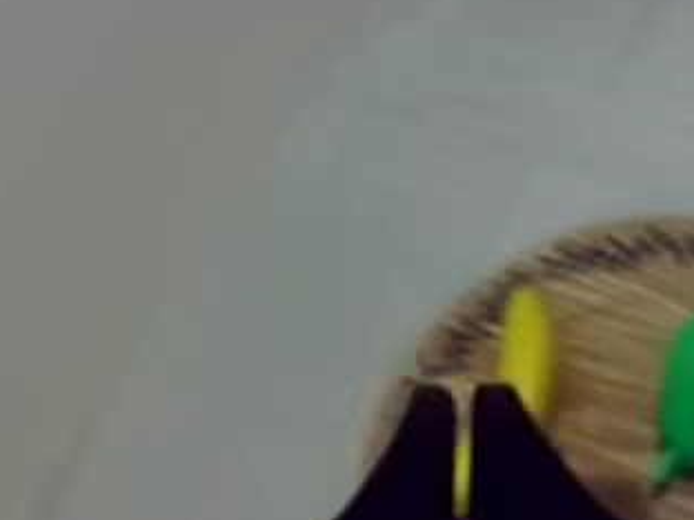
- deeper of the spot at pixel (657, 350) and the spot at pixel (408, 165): The spot at pixel (408, 165).
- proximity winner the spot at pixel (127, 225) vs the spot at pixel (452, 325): The spot at pixel (452, 325).
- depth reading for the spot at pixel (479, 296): 53.8cm.
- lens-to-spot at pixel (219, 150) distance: 67.6cm.
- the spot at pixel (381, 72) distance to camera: 70.9cm.
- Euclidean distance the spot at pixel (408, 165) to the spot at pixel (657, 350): 24.7cm.
